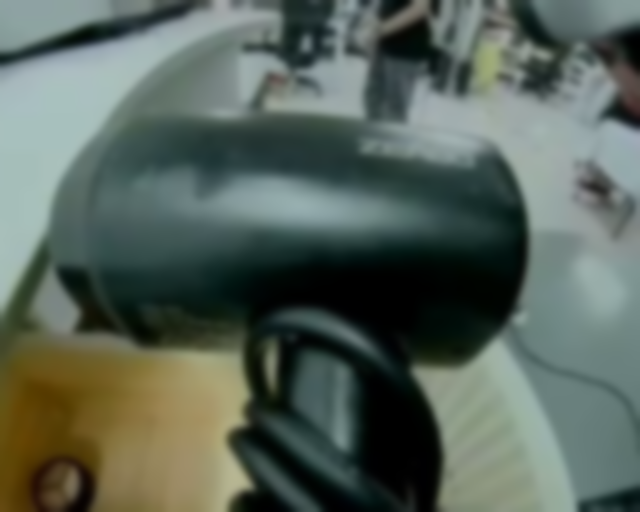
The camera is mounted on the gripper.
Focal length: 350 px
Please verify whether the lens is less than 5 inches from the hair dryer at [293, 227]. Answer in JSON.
{"answer": true}

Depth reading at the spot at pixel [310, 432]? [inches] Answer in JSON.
{"answer_in": 3.2}

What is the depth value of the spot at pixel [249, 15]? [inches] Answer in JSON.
{"answer_in": 23.5}

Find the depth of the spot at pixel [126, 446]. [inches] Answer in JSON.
{"answer_in": 9.6}

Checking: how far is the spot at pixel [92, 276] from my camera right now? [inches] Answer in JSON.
{"answer_in": 4.0}

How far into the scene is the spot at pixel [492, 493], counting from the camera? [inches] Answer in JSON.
{"answer_in": 4.6}

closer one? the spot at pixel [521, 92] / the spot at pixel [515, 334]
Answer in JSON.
{"answer": "spot at pixel [515, 334]"}

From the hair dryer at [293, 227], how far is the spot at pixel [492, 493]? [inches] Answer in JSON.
{"answer_in": 5.2}

